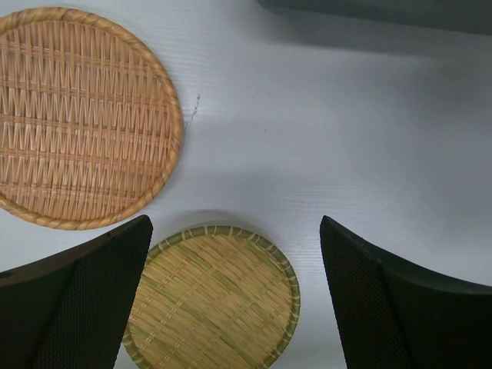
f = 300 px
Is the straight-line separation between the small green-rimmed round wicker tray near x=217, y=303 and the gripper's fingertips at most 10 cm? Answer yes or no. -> No.
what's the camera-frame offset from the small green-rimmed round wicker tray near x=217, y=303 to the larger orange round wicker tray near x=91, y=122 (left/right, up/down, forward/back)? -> Left: 10.4 cm; up: 17.4 cm; back: 5.1 cm.
